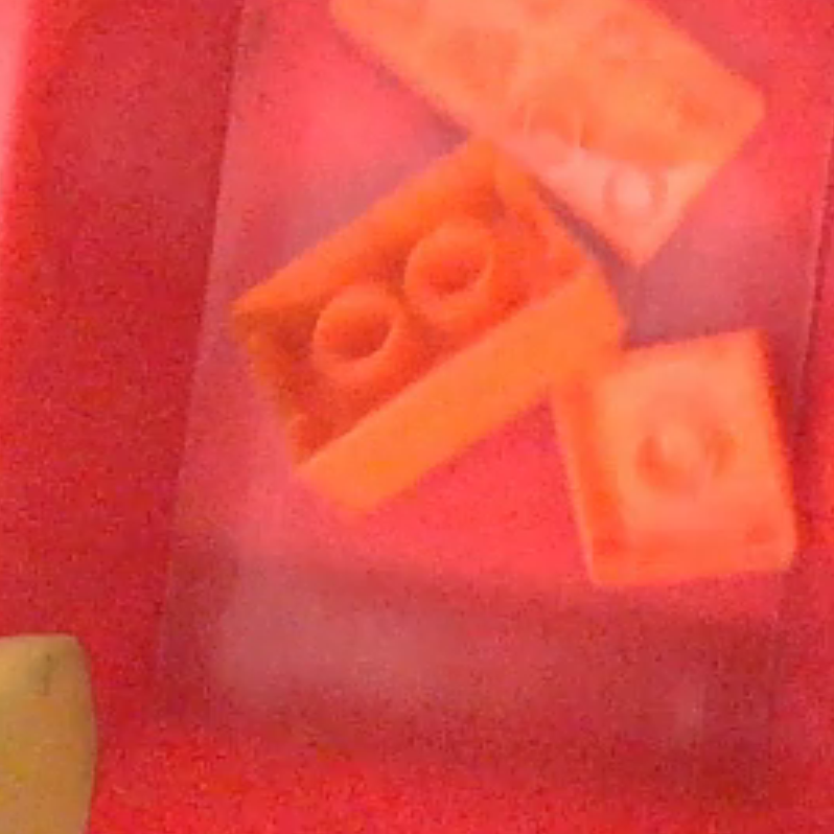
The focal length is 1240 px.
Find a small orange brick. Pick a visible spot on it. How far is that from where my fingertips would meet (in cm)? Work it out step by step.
Where the fingertips would meet: pixel (478, 700), depth ≈ 9.4 cm
Small orange brick: pixel (672, 424), depth ≈ 18.0 cm
Forward = object depth - fingertip depth = 18.0 - 9.4 = 8.6 cm
Right of the fingertips ≈ 2.9 cm
Down from the fingertips ≈ -1.0 cm
Straight-line distance = √(forward² + right² + down²) = √(8.6² + 2.9² + (-1.0)²) = 9.1 cm
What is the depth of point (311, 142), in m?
0.200
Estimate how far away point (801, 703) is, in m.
0.177
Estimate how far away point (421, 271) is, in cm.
17.0
